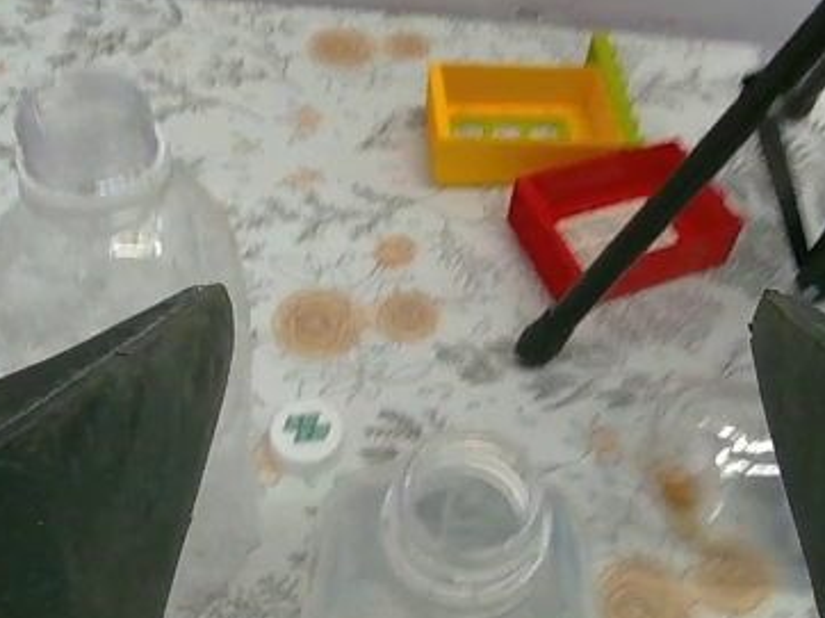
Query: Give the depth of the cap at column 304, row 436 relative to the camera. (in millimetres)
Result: 357 millimeters
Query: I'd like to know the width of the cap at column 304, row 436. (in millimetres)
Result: 29 millimeters
